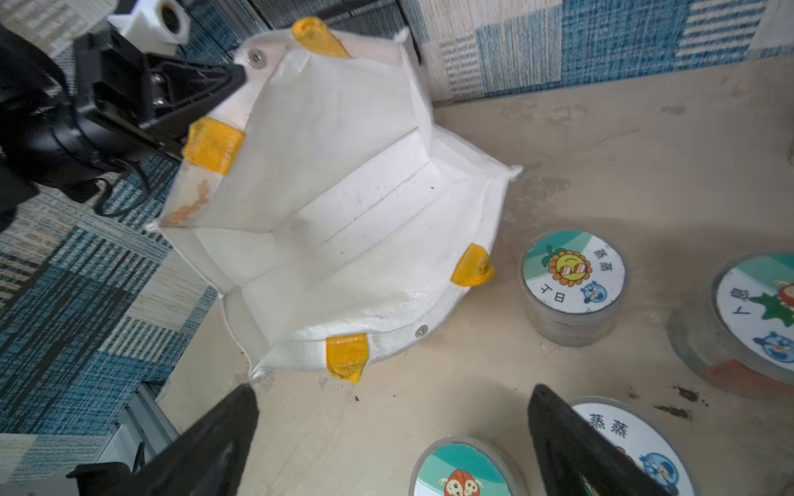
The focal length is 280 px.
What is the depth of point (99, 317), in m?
0.533
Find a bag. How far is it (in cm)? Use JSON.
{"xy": [343, 193], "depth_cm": 37.7}
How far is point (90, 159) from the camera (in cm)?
23.3
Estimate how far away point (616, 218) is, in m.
0.328
